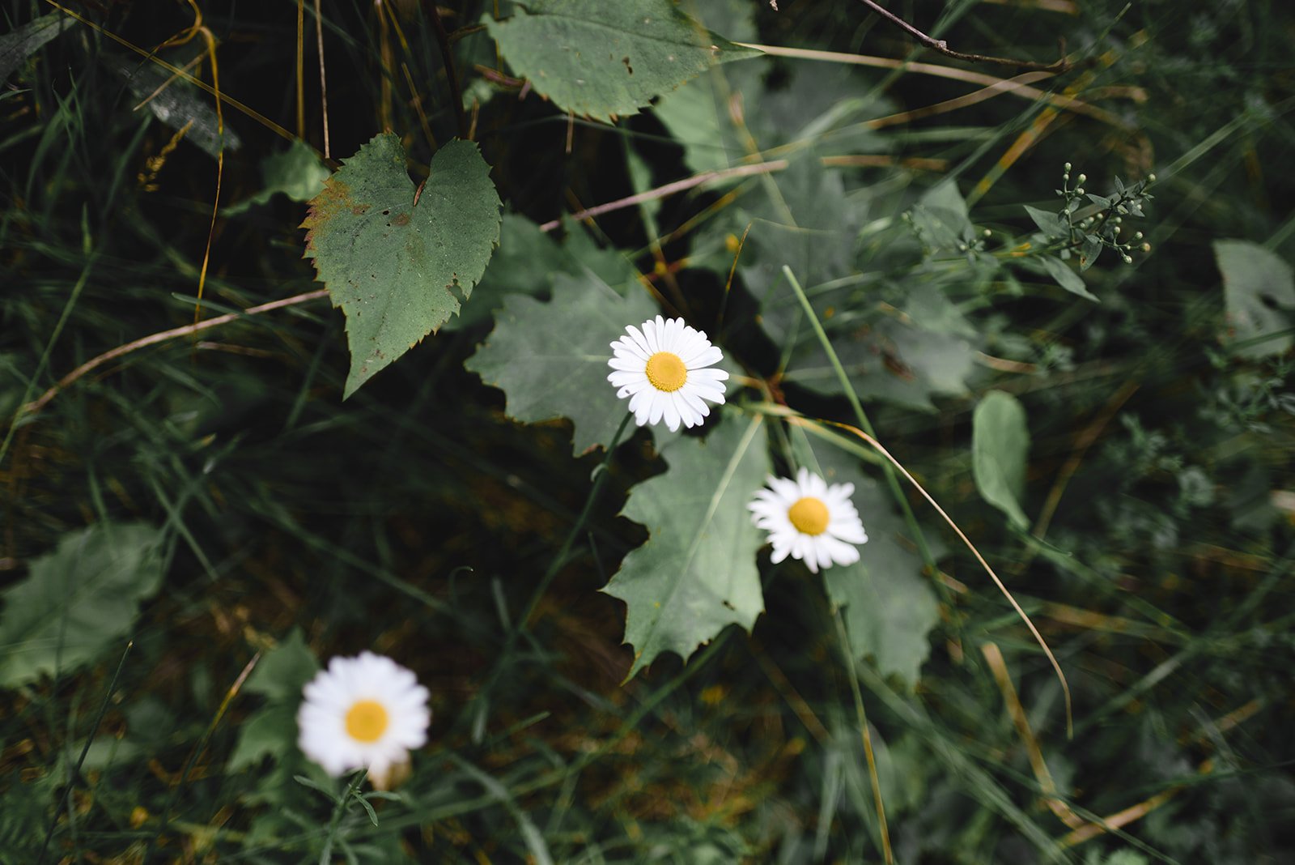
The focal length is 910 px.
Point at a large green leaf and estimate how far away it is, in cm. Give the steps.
Location: (401, 246)
Opposite edges: (346, 394), (450, 142)
Size in pixels = sqrt((450 - 346)^2 + (394 - 142)^2) = 273 px
Actual size ≈ 7.5 cm
Depth = focal length * actual size / size in pixels = 910 * 7.5 / 273 = 25.0 cm
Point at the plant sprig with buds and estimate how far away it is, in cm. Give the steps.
Location: (1094, 219)
Opposite edges: (1039, 228), (1144, 213)
Size in pixels = sqrt((1144 - 1039)^2 + (228 - 213)^2) = 106 px
Actual size ≈ 3.2 cm
Depth = focal length * actual size / size in pixels = 910 * 3.2 / 106 = 27.5 cm
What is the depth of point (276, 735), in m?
0.321
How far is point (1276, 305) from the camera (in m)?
0.373
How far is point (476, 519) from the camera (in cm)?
38.7
